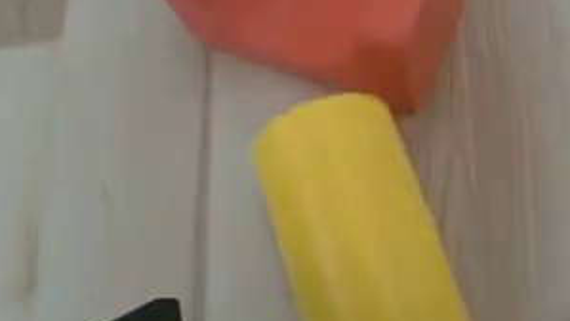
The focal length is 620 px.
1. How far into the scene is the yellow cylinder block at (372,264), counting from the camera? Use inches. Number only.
4.0
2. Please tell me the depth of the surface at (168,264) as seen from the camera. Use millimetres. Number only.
141
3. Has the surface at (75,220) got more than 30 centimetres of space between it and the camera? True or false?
false
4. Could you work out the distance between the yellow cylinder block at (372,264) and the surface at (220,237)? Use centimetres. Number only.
4.9
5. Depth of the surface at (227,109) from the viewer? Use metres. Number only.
0.151
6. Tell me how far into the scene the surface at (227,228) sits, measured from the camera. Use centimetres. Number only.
14.0
